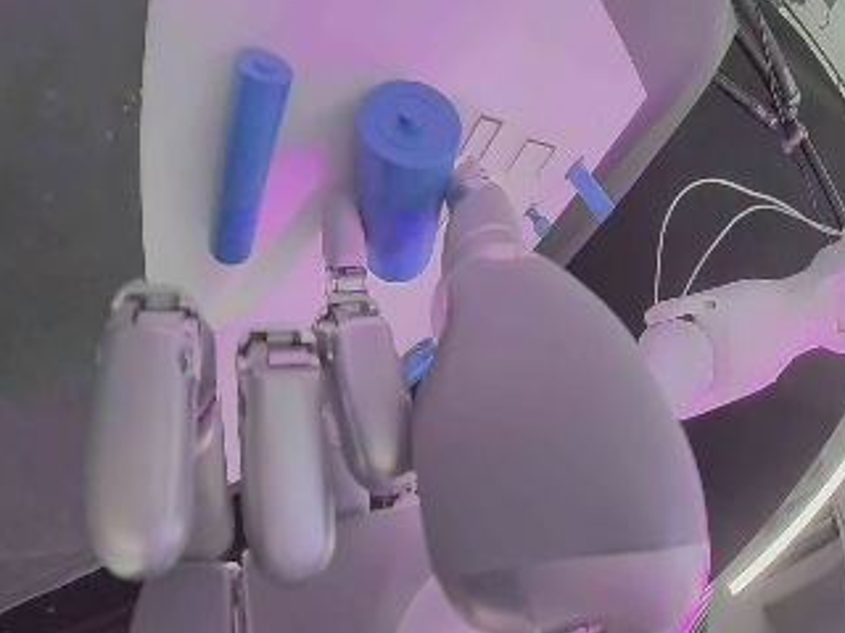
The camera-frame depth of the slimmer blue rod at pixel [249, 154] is 8 centimetres.
